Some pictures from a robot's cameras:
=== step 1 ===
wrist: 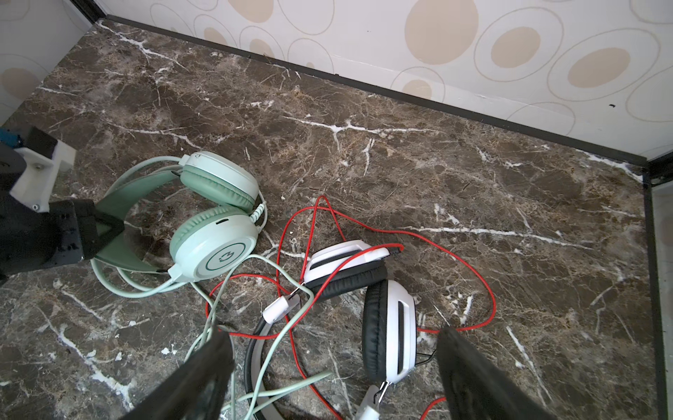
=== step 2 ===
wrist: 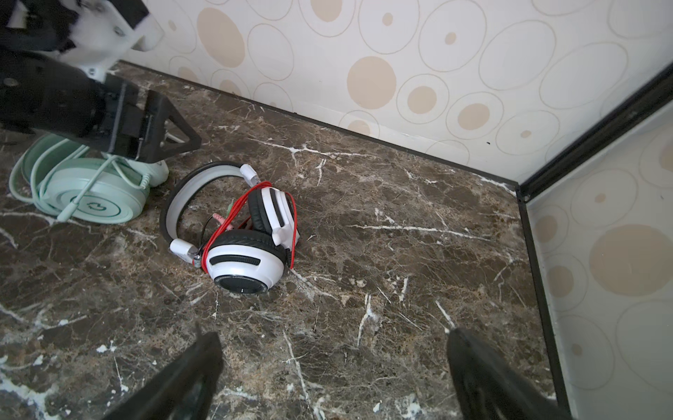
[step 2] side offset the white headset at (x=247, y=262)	left: 4.0in
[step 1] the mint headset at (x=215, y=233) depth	10.2in
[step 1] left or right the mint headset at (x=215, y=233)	left
